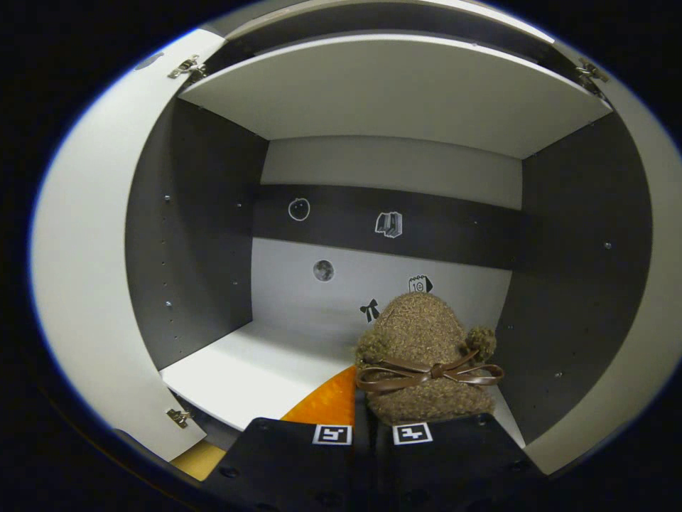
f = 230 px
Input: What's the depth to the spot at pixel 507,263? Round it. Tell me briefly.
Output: 30 centimetres, roughly.
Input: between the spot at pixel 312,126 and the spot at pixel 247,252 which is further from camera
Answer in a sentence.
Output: The spot at pixel 247,252 is more distant.
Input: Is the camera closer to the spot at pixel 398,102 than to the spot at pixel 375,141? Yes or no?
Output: Yes
